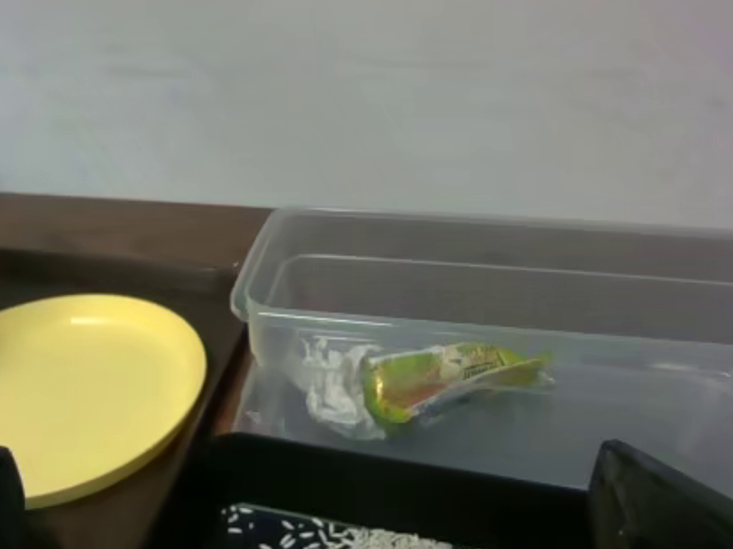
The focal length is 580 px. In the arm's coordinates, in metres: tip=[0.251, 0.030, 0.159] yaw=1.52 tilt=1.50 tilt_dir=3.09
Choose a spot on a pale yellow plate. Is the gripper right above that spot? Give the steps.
Pale yellow plate: pixel (63, 382)
Going straight down, the gripper lands: below the picture
Error right in the picture ≈ -0.153 m
Error up in the picture ≈ 0.225 m
Picture right, in the arm's axes = (cos(yaw), sin(yaw)) = (cos(1.52), sin(1.52)) = (0.051, 0.999)
Picture up, in the arm's axes = (-sin(yaw), cos(yaw)) = (-0.999, 0.051)
Move = error right × picture right + error up × picture up = -0.153 × (0.051, 0.999) + 0.225 × (-0.999, 0.051) = (-0.233, -0.141) m
Target = tip + move = (0.251, 0.030) + (-0.233, -0.141) = (0.018, -0.111) m
Length of the move = √((-0.233)² + (-0.141)²) = 0.272 m
Lined up (within 0.02 m)? 0.272 ≥ 0.02, so no
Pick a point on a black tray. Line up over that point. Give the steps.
Black tray: pixel (296, 482)
Going straight down, the gripper lands: below the picture
Error right in the picture ≈ -0.004 m
Error up in the picture ≈ 0.132 m
Picture right, in the arm's axes = (cos(yaw), sin(yaw)) = (cos(1.52), sin(1.52)) = (0.051, 0.999)
Picture up, in the arm's axes = (-sin(yaw), cos(yaw)) = (-0.999, 0.051)
Move = error right × picture right + error up × picture up = -0.004 × (0.051, 0.999) + 0.132 × (-0.999, 0.051) = (-0.132, 0.003) m
Target = tip + move = (0.251, 0.030) + (-0.132, 0.003) = (0.119, 0.033) m
Length of the move = √((-0.132)² + 0.003²) = 0.132 m
Lined up to begin with (within 0.02 m)? 0.132 ≥ 0.02, so no
